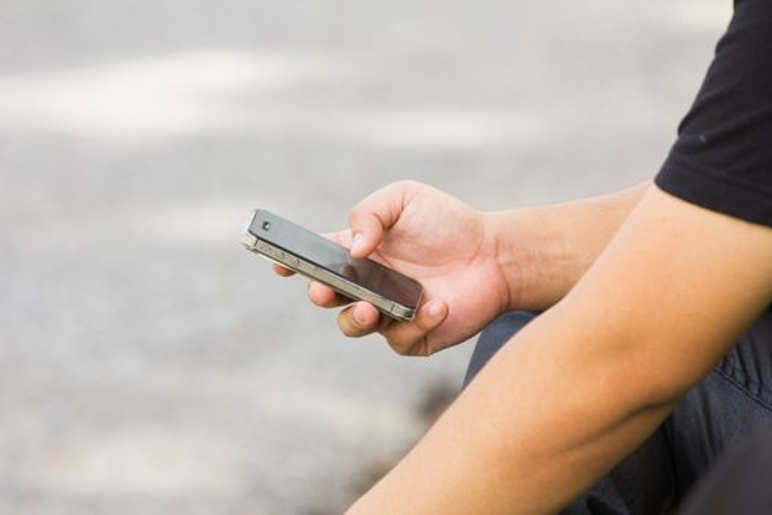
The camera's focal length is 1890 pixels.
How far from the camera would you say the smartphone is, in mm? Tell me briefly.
The smartphone sits about 1063 mm away.
